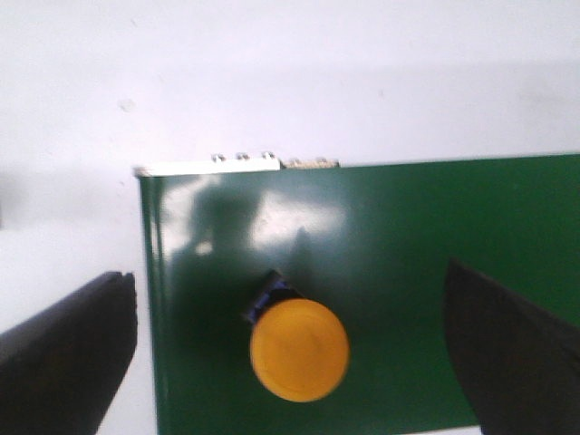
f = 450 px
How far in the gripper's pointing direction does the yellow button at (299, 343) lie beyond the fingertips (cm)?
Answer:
About 3.8 cm, forward only.
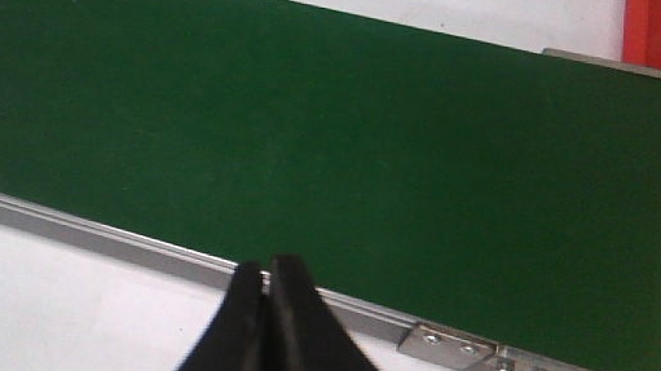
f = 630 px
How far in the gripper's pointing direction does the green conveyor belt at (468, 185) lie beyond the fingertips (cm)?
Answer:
About 16.3 cm, forward only.
